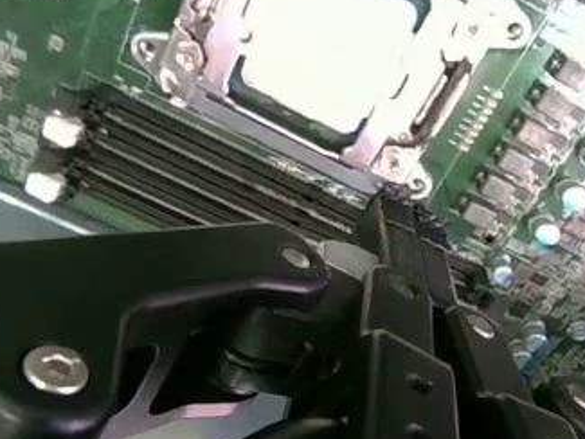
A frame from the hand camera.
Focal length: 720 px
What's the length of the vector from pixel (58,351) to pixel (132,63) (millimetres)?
Approximately 165 millimetres.
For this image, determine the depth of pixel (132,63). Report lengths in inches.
8.9 inches, roughly.
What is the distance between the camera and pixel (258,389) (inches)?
Roughly 4.2 inches.
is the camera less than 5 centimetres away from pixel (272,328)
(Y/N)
N
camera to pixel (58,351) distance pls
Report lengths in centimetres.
About 7.5 centimetres.
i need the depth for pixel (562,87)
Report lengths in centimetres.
Its depth is about 21.4 centimetres.
